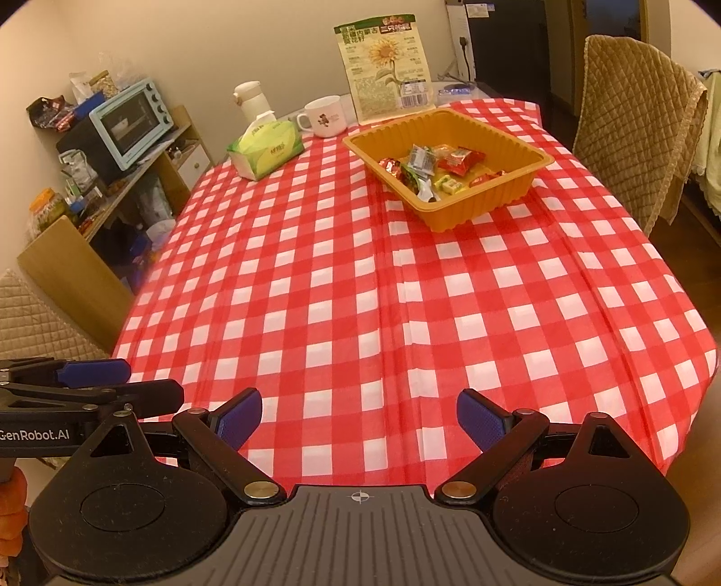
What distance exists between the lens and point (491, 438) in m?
0.098

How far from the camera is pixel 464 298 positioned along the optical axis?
0.343m

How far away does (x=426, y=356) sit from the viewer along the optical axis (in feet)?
1.026

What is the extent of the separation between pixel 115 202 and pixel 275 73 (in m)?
0.848

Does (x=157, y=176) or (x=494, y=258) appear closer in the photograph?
(x=494, y=258)

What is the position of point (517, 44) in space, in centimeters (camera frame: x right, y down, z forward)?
(53.4, -90.4, 77.7)

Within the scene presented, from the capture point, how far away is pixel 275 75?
1151 mm

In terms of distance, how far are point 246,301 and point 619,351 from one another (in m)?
0.439

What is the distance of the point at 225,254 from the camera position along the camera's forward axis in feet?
1.668

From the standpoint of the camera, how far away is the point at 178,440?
0.079 meters

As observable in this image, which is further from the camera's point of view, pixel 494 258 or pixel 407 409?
pixel 494 258

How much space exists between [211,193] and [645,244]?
82.9cm

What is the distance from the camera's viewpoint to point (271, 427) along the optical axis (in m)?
0.307

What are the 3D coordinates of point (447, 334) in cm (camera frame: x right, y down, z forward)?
(8.6, 2.2, 32.3)

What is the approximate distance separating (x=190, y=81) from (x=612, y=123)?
5.343 ft

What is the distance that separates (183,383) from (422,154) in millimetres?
479

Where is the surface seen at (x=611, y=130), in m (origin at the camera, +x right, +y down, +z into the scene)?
(0.730, -0.525, 0.667)

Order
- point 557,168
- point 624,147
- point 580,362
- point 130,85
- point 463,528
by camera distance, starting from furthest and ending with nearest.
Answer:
point 130,85 → point 624,147 → point 557,168 → point 580,362 → point 463,528

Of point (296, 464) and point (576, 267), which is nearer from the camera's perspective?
point (296, 464)

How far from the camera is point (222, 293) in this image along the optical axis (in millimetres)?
442

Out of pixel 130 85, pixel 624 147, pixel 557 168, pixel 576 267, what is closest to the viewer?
pixel 576 267

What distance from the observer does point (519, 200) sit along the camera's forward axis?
0.418m

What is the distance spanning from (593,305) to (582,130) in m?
0.886
